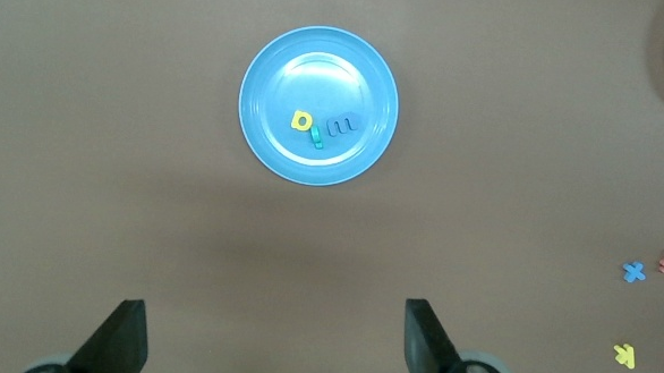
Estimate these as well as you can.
### Is 600 mm more than the distance from the fingertips to the blue plate at column 318, row 59?
yes

